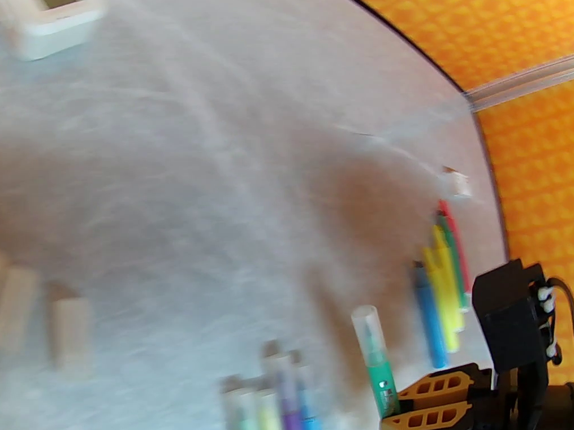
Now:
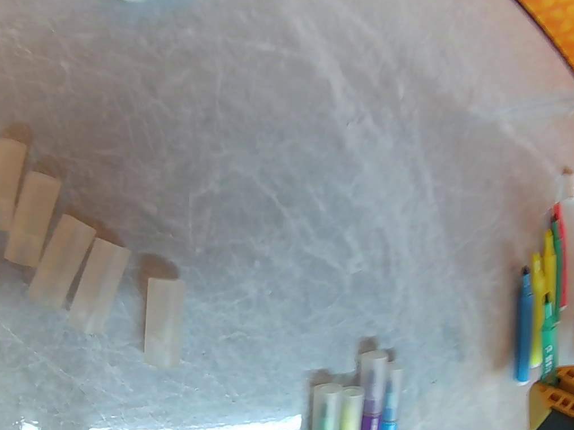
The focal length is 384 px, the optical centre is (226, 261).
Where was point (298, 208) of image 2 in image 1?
[182, 229]
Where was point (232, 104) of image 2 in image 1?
[116, 144]
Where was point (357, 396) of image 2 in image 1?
[269, 396]
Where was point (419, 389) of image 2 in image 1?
[333, 386]
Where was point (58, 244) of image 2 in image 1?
out of view
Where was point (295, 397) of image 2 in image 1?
[211, 405]
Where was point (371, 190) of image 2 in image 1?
[247, 208]
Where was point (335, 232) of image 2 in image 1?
[219, 248]
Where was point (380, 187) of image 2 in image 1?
[256, 204]
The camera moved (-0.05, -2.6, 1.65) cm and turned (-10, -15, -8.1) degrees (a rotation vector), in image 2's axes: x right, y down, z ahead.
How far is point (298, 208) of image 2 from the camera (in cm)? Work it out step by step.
In image 1: (182, 229)
Lens distortion: small
Without the rotation = (182, 229) rotated by (10, 15, 8.1) degrees = (293, 160)
Shift in y = 160 - 208 = -48 px
Pixels from centre = 160 - 261 = -101 px
Depth = (focal length · move down - pixels from centre · move ahead) / shift = (384 · (-2.6) - (-101) · 1.65) / (-48) = (-998.4 - (-166.65)) / (-48) = -831.75 / (-48) = 17.3 cm
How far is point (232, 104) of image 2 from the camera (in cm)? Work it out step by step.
In image 1: (116, 144)
Lens distortion: too large to triangulate
Depth by eye ≈ 16.6 cm
